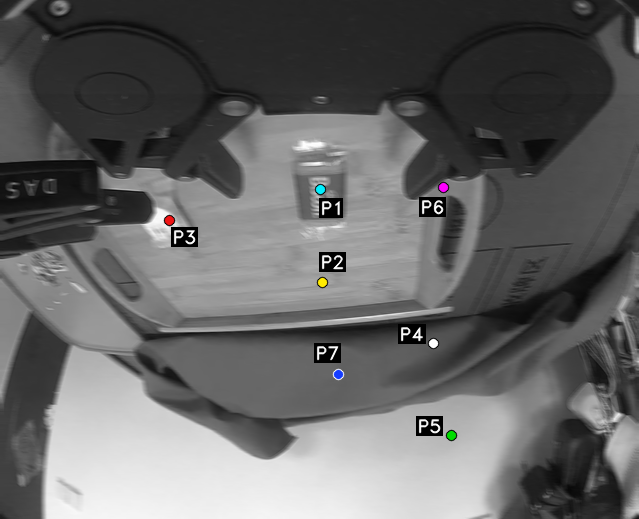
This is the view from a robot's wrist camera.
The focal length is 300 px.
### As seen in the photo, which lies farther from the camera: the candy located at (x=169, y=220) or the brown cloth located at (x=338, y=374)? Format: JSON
{"result": "brown cloth"}

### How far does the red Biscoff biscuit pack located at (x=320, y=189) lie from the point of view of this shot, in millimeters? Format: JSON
{"result_mm": 204}

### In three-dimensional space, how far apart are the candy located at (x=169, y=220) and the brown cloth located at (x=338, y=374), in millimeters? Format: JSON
{"result_mm": 294}

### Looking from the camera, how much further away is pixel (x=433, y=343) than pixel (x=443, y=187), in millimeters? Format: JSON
{"result_mm": 169}

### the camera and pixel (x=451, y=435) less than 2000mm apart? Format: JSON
{"result": true}

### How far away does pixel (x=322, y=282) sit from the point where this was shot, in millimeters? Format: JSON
{"result_mm": 301}

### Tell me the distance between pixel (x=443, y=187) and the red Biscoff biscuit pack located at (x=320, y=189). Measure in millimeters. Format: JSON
{"result_mm": 89}

